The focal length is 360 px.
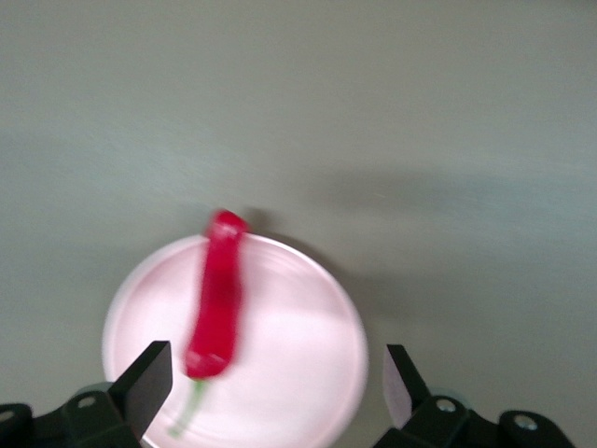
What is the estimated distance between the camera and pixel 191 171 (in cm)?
28.9

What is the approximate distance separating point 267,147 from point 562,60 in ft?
0.785

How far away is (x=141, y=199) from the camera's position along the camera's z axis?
0.292m

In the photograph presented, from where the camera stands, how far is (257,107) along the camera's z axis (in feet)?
0.931

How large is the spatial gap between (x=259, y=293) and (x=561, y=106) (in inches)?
11.05

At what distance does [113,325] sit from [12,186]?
14.0 centimetres

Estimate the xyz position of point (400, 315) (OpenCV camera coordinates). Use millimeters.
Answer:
(83, 73, 300)

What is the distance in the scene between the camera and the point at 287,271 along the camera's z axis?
0.932 feet

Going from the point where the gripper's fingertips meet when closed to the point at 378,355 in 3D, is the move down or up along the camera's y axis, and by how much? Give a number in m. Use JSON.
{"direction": "down", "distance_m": 0.045}

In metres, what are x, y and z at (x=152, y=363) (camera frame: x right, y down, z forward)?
(-0.054, 0.049, 0.130)

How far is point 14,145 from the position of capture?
0.941 ft

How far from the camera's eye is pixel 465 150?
11.27 inches

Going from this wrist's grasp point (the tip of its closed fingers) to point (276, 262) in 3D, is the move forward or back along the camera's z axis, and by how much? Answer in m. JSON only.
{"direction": "forward", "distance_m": 0.119}

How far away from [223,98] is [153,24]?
0.254 ft

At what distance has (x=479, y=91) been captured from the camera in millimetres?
282

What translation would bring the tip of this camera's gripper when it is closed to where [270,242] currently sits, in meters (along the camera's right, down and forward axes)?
(-0.012, -0.052, 0.104)

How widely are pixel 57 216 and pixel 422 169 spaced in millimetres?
298

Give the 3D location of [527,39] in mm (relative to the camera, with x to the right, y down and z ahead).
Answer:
(175, -146, 278)

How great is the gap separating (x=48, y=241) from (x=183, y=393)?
168mm

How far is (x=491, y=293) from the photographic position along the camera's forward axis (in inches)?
11.74

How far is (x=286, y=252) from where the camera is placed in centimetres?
27.2

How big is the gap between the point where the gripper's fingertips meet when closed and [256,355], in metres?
0.141

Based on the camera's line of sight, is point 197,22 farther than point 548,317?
No

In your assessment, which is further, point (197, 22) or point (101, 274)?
point (101, 274)
